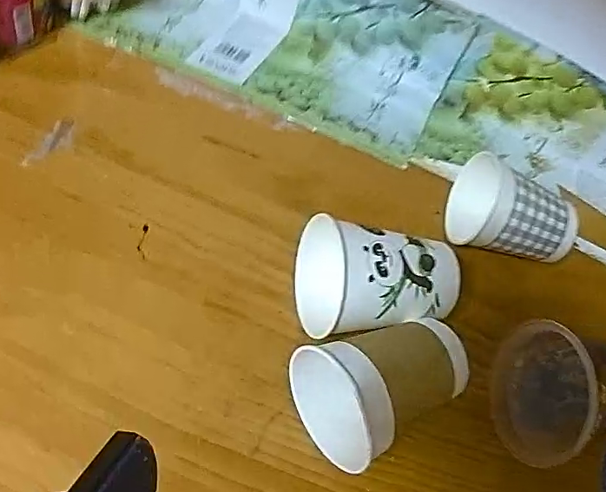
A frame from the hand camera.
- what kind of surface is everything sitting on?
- a wooden tabletop
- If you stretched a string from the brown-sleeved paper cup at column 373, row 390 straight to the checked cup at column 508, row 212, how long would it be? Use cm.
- 17 centimeters
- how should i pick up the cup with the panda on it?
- grip it gently around the sides so the thin wall doesn't get crushed.
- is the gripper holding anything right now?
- no, nothing that can be seen
